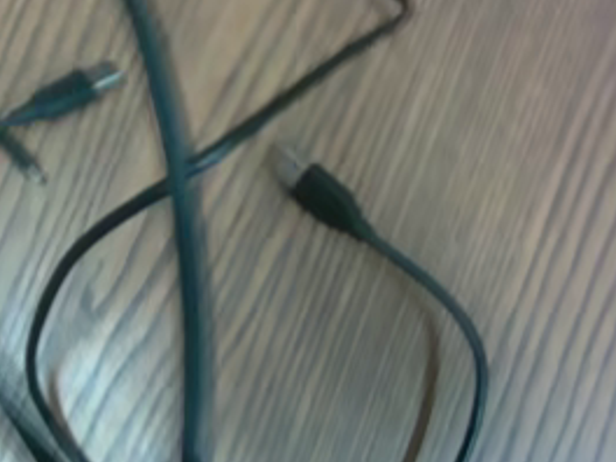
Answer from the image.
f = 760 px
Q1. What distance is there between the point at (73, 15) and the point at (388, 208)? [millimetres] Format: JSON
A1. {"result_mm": 158}

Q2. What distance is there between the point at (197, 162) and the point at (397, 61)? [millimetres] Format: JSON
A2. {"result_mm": 95}

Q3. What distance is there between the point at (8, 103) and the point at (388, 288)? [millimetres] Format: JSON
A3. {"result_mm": 178}

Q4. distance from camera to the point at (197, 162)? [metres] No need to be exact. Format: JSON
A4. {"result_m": 0.32}

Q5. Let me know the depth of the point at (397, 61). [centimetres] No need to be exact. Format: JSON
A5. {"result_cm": 34}

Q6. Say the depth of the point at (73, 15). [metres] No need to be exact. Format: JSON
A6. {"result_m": 0.32}

